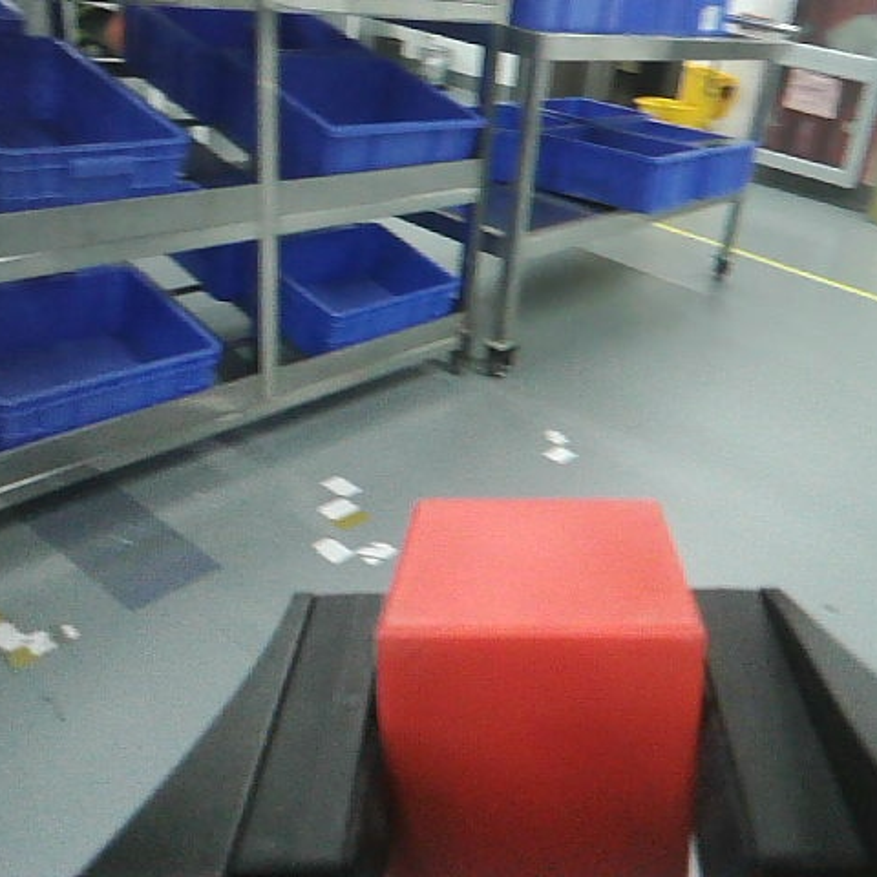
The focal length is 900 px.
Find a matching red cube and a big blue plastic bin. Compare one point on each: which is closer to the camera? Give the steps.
Matching red cube: pixel (541, 634), depth ≈ 9.2 cm
Big blue plastic bin: pixel (355, 284), depth ≈ 212.9 cm
Comparison: 9.2 < 212.9
Closer: matching red cube
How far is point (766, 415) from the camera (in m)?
2.207
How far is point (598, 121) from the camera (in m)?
2.647
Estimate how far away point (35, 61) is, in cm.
174.1
